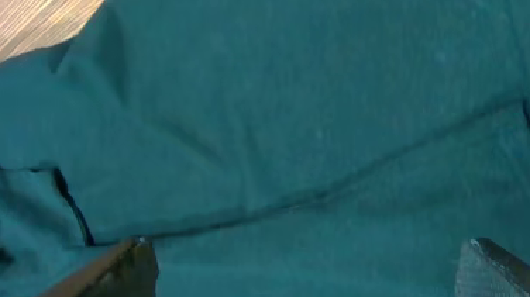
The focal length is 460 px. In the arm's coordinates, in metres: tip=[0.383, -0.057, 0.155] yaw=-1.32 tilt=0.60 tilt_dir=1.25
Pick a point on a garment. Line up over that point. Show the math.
Garment: pixel (299, 116)
Spot straight below the gripper: (467, 128)
Gap right in the image ≈ -0.099 m
Gap up in the image ≈ -0.001 m
Image right, in the arm's axes = (cos(yaw), sin(yaw)) = (cos(-1.32), sin(-1.32)) = (0.248, -0.969)
Image up, in the arm's axes = (-sin(yaw), cos(yaw)) = (0.969, 0.248)
Move = gap right × image right + gap up × image up = -0.099 × (0.248, -0.969) + (-0.001) × (0.969, 0.248) = (-0.026, 0.096) m
Goal = tip + move = (0.383, -0.057) + (-0.026, 0.096) = (0.357, 0.039) m
Length of the move = √((-0.026)² + 0.096²) = 0.099 m
Lined up already (within 0.02 m)? 0.099 ≥ 0.02, so no
